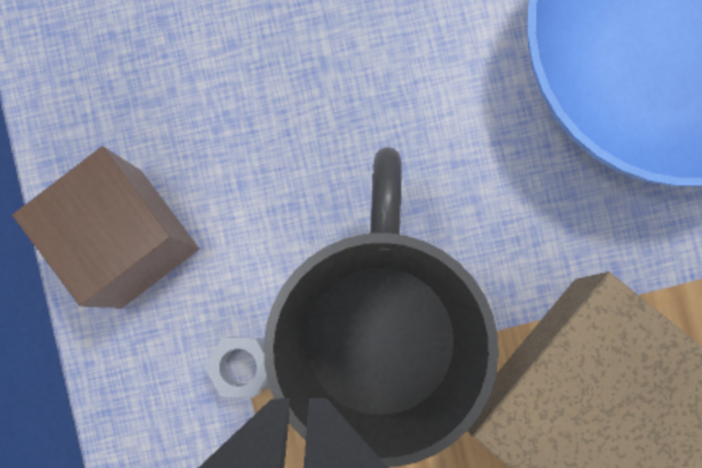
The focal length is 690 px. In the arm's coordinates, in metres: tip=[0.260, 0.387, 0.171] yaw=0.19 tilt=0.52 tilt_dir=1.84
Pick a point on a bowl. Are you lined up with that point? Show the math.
Bowl: pixel (694, 44)
Going straight down, the gripper lands at: (341, 361)
Gap right in the picture ≈ 0.159 m
Gap up in the picture ≈ 0.137 m
Picture right, in the arm's axes = (cos(yaw), sin(yaw)) = (cos(0.19), sin(0.19)) = (0.982, 0.189)
Picture up, in the arm's axes = (-sin(yaw), cos(yaw)) = (-0.189, 0.982)
Move = gap right × picture right + gap up × picture up = 0.159 × (0.982, 0.189) + 0.137 × (-0.189, 0.982) = (0.130, 0.165) m
Goal = tip + move = (0.260, 0.387) + (0.130, 0.165) = (0.390, 0.552) m
Length of the move = √(0.130² + 0.165²) = 0.210 m
Lined up (within 0.02 m)? 0.210 ≥ 0.02, so no
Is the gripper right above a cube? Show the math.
Cube: pixel (106, 231)
Going straight down, the gripper lands at: (341, 361)
Gap right in the picture ≈ -0.089 m
Gap up in the picture ≈ 0.054 m
Picture right, in the arm's axes = (cos(yaw), sin(yaw)) = (cos(0.19), sin(0.19)) = (0.982, 0.189)
Picture up, in the arm's axes = (-sin(yaw), cos(yaw)) = (-0.189, 0.982)
Move = gap right × picture right + gap up × picture up = -0.089 × (0.982, 0.189) + 0.054 × (-0.189, 0.982) = (-0.098, 0.036) m
Goal = tip + move = (0.260, 0.387) + (-0.098, 0.036) = (0.162, 0.423) m
Length of the move = √((-0.098)² + 0.036²) = 0.104 m
Lined up (within 0.02 m)? 0.104 ≥ 0.02, so no
